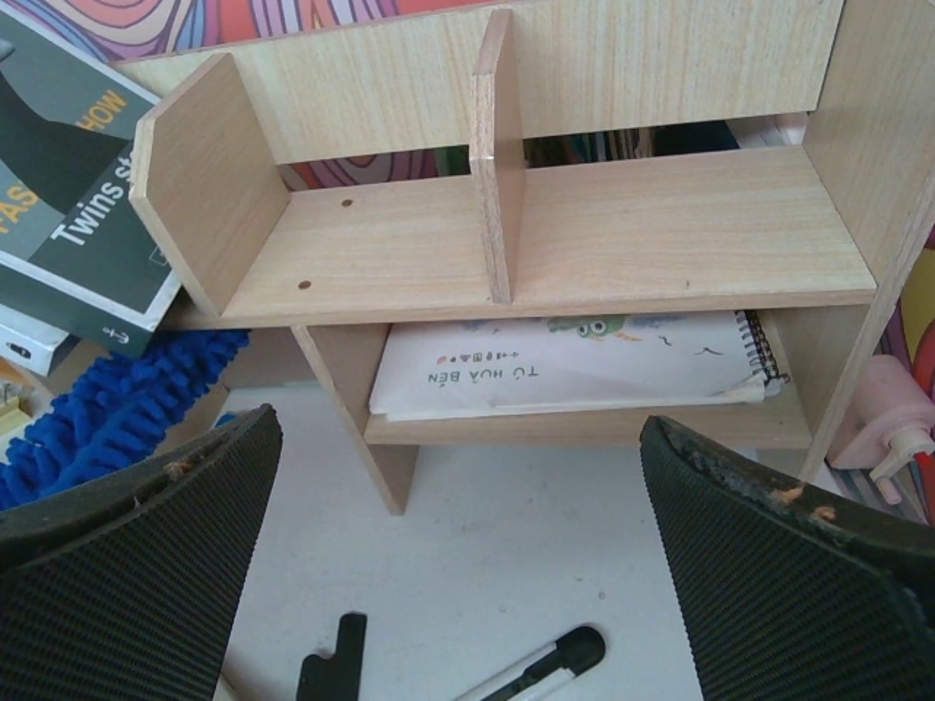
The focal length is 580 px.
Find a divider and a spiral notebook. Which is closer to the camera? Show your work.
Divider: at (209, 196), depth ≈ 35.4 cm
Spiral notebook: at (618, 361), depth ≈ 41.9 cm
Comparison: 35.4 < 41.9
Closer: divider
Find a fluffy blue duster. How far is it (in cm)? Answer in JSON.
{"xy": [105, 427], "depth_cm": 33.6}
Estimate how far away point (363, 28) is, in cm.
35.4
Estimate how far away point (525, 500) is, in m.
0.514
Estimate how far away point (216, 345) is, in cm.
39.0
